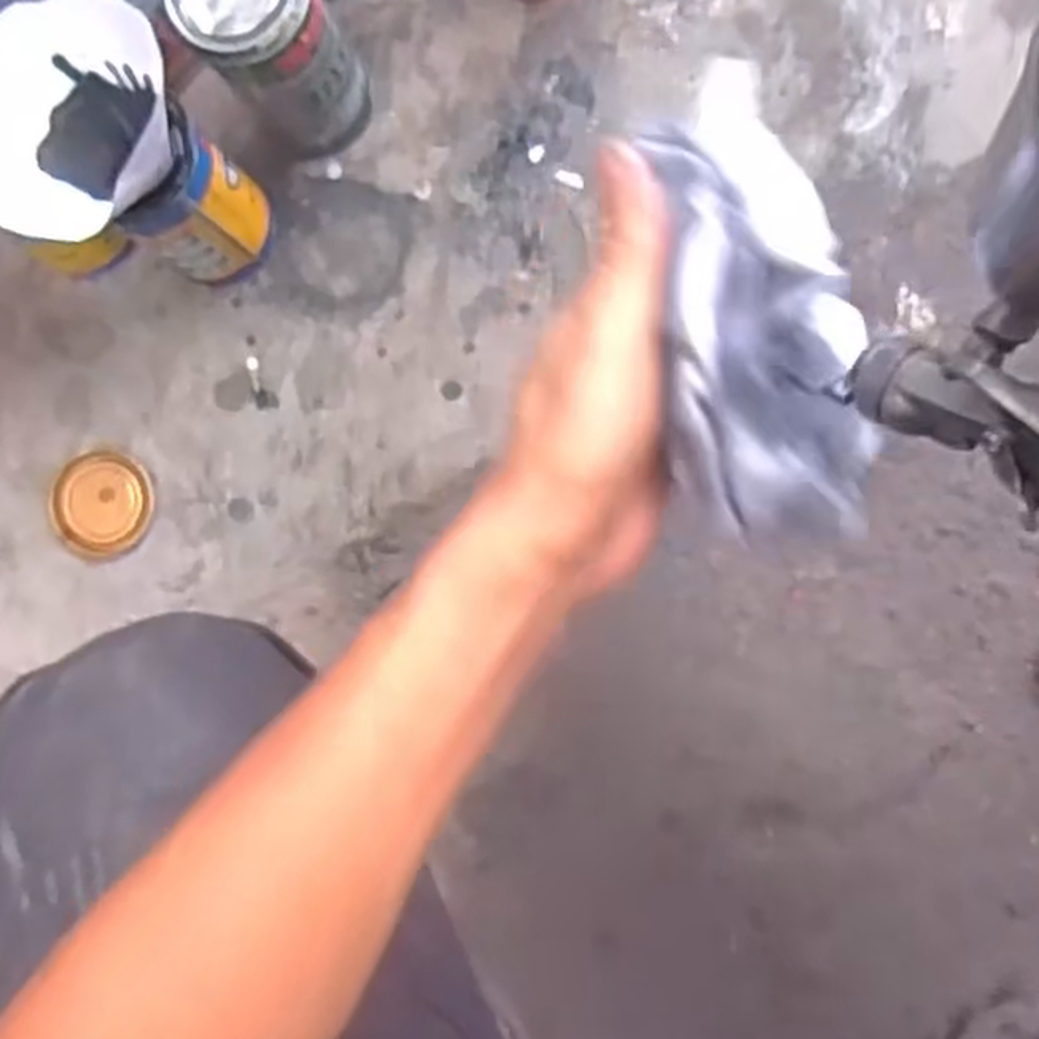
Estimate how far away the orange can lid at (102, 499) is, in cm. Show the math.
Opposite edges: (102, 450), (102, 561)
Actual span: about 7.0 cm
Apparent span = 561 - 450 = 111 px
Focal length: about 1080 px
Depth = focal length * actual span / apparent span = 1080 * 7.0 / 111 = 68.1 cm
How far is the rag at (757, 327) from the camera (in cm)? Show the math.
Opposite edges: (733, 58), (782, 536)
Actual span: about 16.6 cm
Apparent span = sqrt((782 - 733)^2 + (536 - 58)^2) = 481 px
Depth = focal length * actual span / apparent span = 1080 * 16.6 / 481 = 37.3 cm
